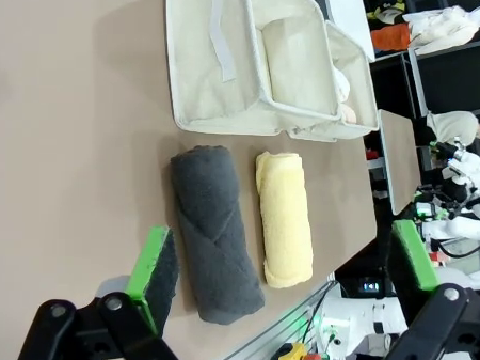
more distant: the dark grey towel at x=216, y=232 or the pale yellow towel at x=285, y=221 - The pale yellow towel
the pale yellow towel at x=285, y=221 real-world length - 8.2 inches
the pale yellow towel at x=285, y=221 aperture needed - 2.9 inches
